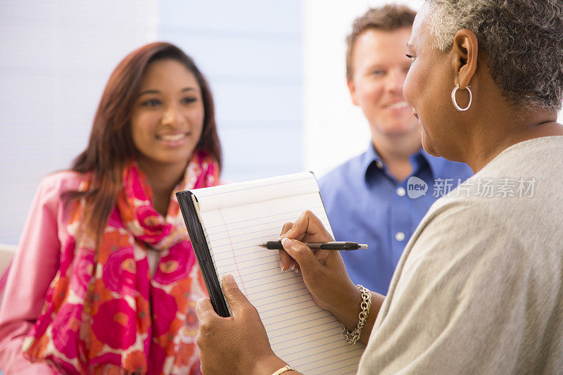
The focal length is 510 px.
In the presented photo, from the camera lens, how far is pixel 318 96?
16.4ft

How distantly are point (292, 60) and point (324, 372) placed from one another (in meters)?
4.63

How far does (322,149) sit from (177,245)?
3136 mm

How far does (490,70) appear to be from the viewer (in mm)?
736

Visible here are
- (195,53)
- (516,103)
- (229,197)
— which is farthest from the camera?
(195,53)

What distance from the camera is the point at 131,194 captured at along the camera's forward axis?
5.97 feet

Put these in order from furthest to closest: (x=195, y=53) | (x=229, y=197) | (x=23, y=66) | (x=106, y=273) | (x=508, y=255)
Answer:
(x=195, y=53)
(x=23, y=66)
(x=106, y=273)
(x=229, y=197)
(x=508, y=255)

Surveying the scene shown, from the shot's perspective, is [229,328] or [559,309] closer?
[559,309]

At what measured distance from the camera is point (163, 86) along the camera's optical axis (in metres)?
1.86

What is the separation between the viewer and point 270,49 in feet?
17.0

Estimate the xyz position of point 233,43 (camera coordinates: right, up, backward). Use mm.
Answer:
(-473, 1415, -5027)

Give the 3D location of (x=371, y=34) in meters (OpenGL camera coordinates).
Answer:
(0.28, 0.48, -1.62)

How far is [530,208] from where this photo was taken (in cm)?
62

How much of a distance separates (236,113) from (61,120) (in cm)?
166

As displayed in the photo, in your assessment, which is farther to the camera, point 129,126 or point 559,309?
point 129,126

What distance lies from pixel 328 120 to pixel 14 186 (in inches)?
105

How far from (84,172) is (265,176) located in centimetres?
314

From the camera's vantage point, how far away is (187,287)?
1755 millimetres

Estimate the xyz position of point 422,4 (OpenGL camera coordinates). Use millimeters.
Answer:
(235, 304, -852)

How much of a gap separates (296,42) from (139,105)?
3675mm

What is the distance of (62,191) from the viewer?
1809mm

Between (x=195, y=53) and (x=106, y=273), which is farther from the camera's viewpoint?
(x=195, y=53)

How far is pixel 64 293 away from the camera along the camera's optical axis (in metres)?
1.68
